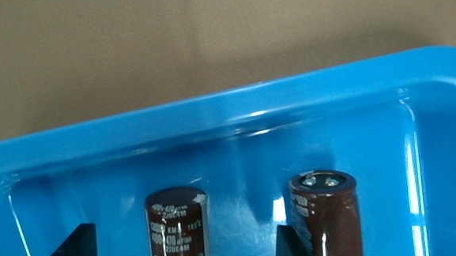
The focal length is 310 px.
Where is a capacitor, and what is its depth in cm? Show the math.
Position in the image: (178, 242)
Edge pixels: (150, 247), (207, 242)
Size in the image = √((207 - 150)² + (247 - 242)²) = 57 px
True size ≈ 2.6 cm
Distance = focal length · true size / size in the image = 310 · 2.6 / 57 = 14.1 cm
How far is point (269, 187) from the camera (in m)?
0.160
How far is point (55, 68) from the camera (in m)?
0.153
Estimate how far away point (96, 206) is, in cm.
16.3
